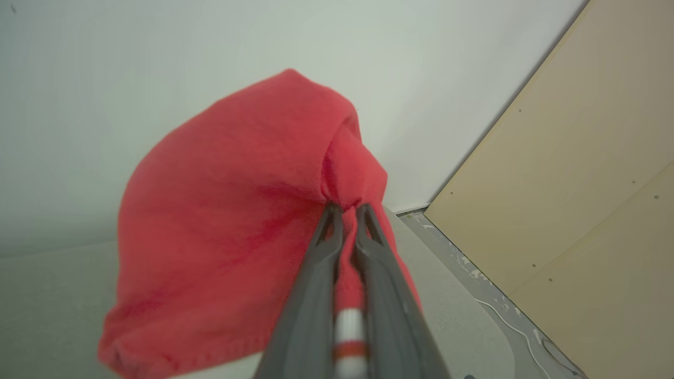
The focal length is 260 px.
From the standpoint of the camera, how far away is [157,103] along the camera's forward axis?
39.5cm

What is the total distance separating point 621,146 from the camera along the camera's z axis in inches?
30.33

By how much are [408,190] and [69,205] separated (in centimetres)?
105.6

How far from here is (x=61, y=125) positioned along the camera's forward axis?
0.342 metres

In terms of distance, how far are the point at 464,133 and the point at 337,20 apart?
80.2 cm

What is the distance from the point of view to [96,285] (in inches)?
11.90

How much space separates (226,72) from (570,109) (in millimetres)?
1091

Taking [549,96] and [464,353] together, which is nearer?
[464,353]

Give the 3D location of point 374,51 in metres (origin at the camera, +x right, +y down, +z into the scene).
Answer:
(0.085, -0.291, 0.567)

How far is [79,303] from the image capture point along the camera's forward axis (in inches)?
10.94

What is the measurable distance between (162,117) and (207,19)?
168mm

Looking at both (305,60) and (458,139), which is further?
(458,139)

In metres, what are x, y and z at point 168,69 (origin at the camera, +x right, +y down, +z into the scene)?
(-0.249, -0.169, 0.375)

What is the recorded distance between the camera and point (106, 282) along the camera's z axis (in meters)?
0.309

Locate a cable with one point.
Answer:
(523, 332)

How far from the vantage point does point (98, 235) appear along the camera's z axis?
1.549ft

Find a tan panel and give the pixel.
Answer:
(580, 199)

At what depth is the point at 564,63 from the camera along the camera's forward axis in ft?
2.842

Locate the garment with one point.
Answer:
[237, 210]

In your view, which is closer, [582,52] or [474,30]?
[474,30]
